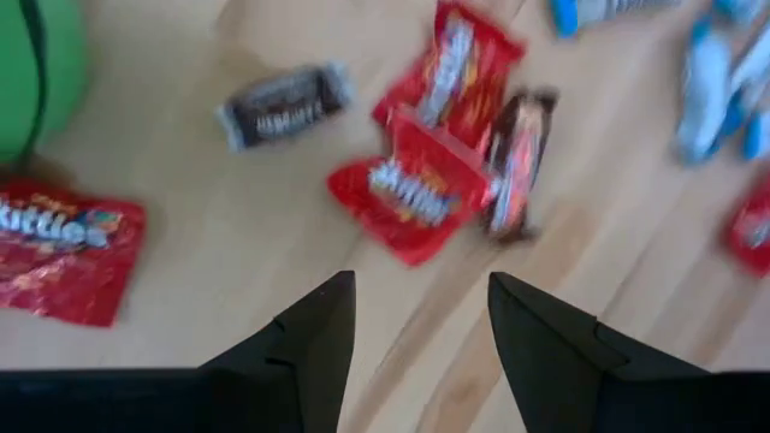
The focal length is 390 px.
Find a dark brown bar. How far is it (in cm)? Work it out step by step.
Position in the image: (285, 106)
Edge pixels: (224, 125), (349, 84)
Size in pixels = sqrt((349 - 224)^2 + (125 - 84)^2) = 132 px
Actual size: about 6.8 cm
Depth = focal length * actual size / size in pixels = 390 * 6.8 / 132 = 20.1 cm
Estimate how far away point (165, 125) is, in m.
0.20
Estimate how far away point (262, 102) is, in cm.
19.2
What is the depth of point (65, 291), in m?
0.20
